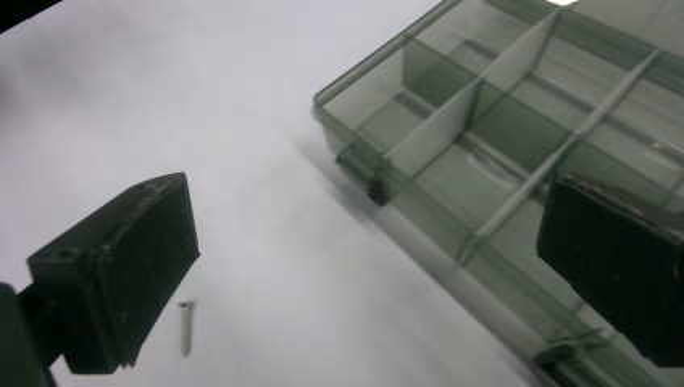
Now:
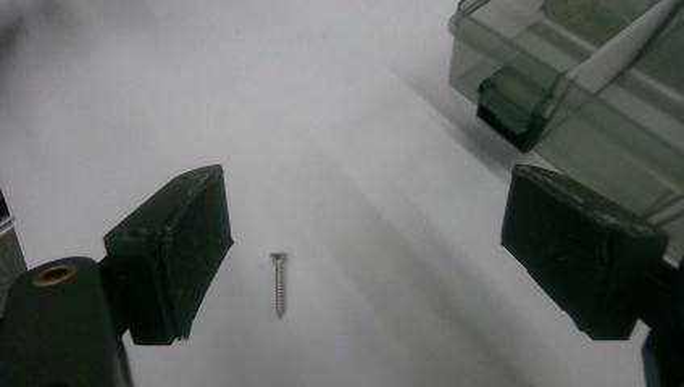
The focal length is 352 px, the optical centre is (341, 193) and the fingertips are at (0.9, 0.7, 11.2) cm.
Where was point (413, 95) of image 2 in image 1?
[302, 160]
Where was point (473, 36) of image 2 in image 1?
[328, 123]
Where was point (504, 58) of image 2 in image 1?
[348, 141]
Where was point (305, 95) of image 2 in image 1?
[215, 162]
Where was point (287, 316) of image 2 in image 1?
[192, 356]
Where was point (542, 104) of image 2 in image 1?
[377, 174]
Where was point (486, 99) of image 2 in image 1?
[343, 169]
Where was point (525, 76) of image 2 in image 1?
[360, 155]
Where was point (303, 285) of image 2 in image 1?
[207, 328]
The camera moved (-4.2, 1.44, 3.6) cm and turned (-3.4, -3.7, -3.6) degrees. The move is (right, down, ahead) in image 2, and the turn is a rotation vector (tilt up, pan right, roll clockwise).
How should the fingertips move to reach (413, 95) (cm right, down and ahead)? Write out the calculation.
Same point in image 1: (302, 160)
Lens distortion: small
Without the rotation = (302, 160) rotated by (3.4, 3.7, 3.6) degrees = (327, 137)
Disparity in x = 327 - 413 = -86 px
Pixels from centre = 327 - 341 = -14 px
Depth = (focal length * move right - pixels from centre * move ahead) / disparity = (352 * (-4.2) - (-14) * 3.6) / (-86) = (-1478.4 - (-50.4)) / (-86) = -1428 / (-86) = 16.6 cm
Right of the camera = (x - centre x) * depth / focal length = (413 - 341) * 16.6 / 352 = 3.4 cm
Down from the camera = (y - centre y) * depth / focal length = (95 - 193) * 16.6 / 352 = -4.6 cm
Offset = (right, down, depth) - fingertips = (3.4, -4.6, 16.6) - (0.9, 0.7, 11.2) = (2.5, -5.3, 5.4) cm
Would closing now pinch that exact spot? no
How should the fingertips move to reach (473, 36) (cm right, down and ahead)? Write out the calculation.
Same point in image 1: (328, 123)
Lens distortion: small
Without the rotation = (328, 123) rotated by (3.4, 3.7, 3.6) degrees = (356, 101)
Disparity in x = 356 - 473 = -117 px
Pixels from centre = 356 - 341 = 15 px
Depth = (focal length * move right - pixels from centre * move ahead) / disparity = (352 * (-4.2) - 15 * 3.6) / (-117) = (-1478.4 - 54) / (-117) = -1532.4 / (-117) = 13.1 cm
Right of the camera = (x - centre x) * depth / focal length = (473 - 341) * 13.1 / 352 = 4.9 cm
Down from the camera = (y - centre y) * depth / focal length = (36 - 193) * 13.1 / 352 = -5.8 cm
Offset = (right, down, depth) - fingertips = (4.9, -5.8, 13.1) - (0.9, 0.7, 11.2) = (4.0, -6.5, 1.9) cm
Would closing now pinch that exact spot? no
